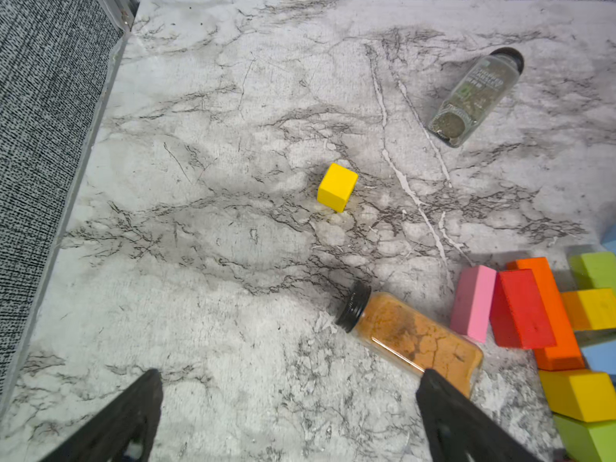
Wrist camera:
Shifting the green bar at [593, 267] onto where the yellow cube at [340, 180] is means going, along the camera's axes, 0.222 m to the left, 0.076 m up and 0.019 m forward.
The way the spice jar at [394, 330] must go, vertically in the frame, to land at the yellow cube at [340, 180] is up.
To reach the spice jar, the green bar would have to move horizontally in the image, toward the left.
